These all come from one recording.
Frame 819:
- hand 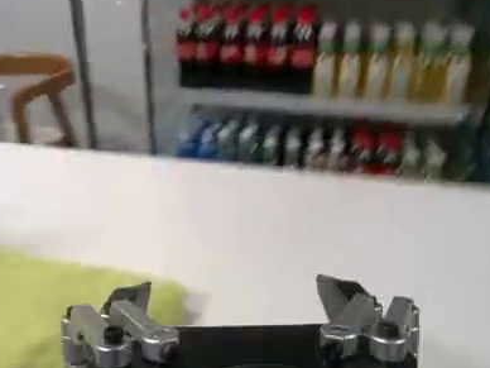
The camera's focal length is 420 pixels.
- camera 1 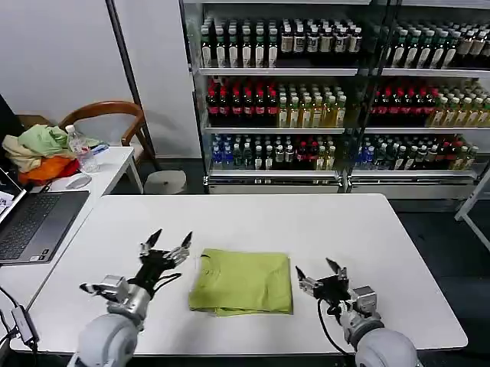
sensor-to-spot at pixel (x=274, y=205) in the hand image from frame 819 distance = 0.51 meters
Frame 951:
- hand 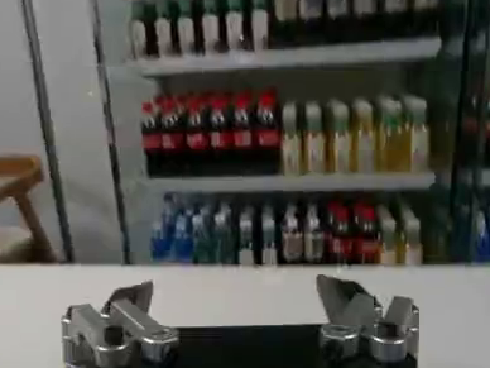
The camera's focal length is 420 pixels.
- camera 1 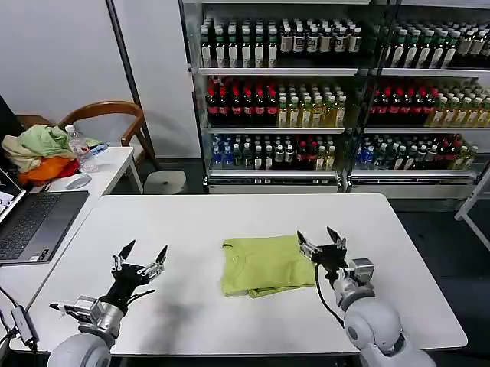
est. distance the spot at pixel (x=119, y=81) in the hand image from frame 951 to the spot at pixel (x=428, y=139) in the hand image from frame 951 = 1.27 meters
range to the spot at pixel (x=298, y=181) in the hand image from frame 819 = 0.57 meters
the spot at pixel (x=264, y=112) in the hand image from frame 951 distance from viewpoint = 1.25 meters
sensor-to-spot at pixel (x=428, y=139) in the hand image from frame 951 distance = 1.21 meters
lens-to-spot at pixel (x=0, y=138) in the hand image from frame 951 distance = 2.00 meters
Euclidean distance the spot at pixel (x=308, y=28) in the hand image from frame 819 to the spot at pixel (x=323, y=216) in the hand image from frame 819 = 0.89 meters
